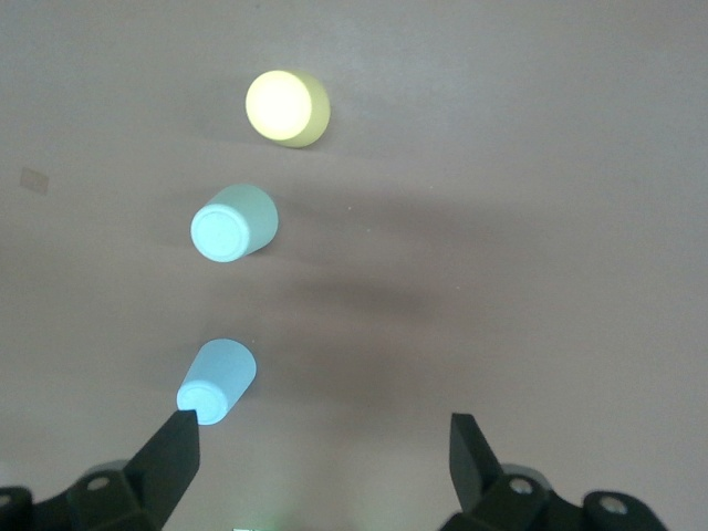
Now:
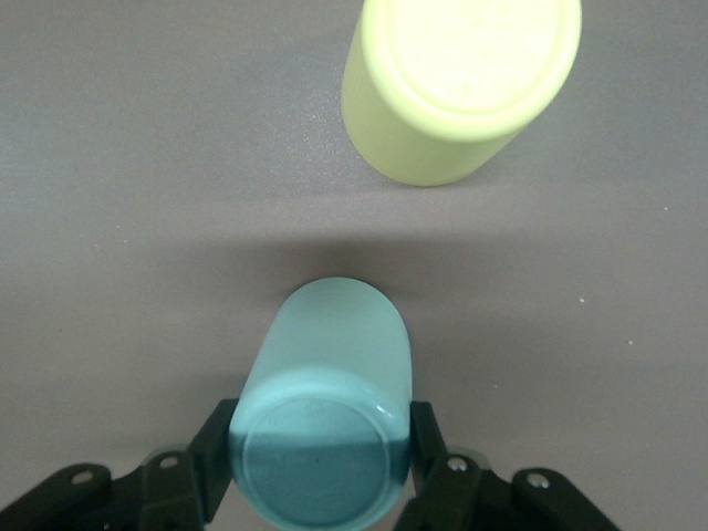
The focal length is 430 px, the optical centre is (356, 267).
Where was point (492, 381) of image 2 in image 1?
[309, 236]
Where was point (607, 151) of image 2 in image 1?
[366, 144]
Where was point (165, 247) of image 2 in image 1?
[173, 153]
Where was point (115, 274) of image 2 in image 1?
[150, 162]
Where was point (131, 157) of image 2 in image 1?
[162, 111]
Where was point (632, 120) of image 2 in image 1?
[377, 133]
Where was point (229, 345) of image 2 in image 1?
[197, 202]
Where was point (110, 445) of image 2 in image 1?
[138, 239]
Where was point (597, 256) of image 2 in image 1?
[358, 189]
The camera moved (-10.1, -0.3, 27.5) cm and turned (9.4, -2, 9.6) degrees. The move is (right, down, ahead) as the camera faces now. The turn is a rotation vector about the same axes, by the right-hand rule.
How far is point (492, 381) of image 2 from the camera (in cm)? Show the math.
In image 1: (309, 236)
Lens distortion: small
Without the rotation = (309, 236) rotated by (-9.4, 2, -9.6) degrees = (325, 313)
Shift in x = 325 - 492 = -167 px
Pixels from centre = 325 - 356 = -31 px
Depth = (focal length × move right - pixels from centre × move ahead) / shift = (430 × (-10.1) - (-31) × 27.5) / (-167) = (-4343 - (-852.5)) / (-167) = -3490.5 / (-167) = 20.9 cm
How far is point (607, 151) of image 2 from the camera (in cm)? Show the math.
In image 1: (366, 144)
Lens distortion: small
Without the rotation = (366, 144) rotated by (-9.4, 2, -9.6) degrees = (366, 216)
Shift in x = 366 - 607 = -241 px
Pixels from centre = 366 - 356 = 10 px
Depth = (focal length × move right - pixels from centre × move ahead) / shift = (430 × (-10.1) - 10 × 27.5) / (-241) = (-4343 - 275) / (-241) = -4618 / (-241) = 19.2 cm
